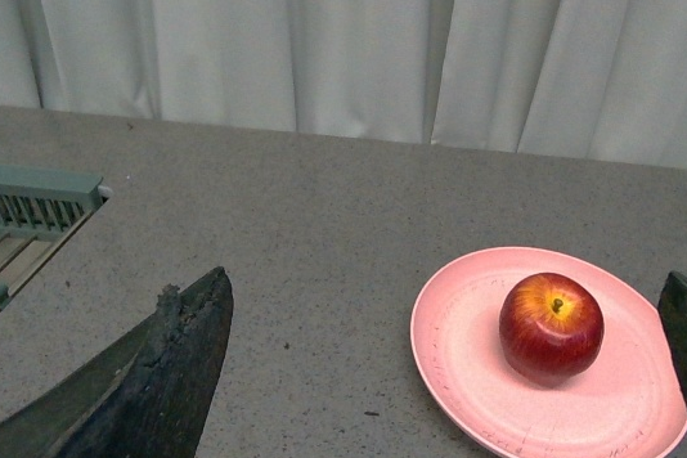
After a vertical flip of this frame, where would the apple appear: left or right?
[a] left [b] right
b
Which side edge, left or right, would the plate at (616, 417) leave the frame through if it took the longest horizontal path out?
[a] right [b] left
b
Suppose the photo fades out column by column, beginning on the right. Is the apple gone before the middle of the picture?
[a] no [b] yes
b
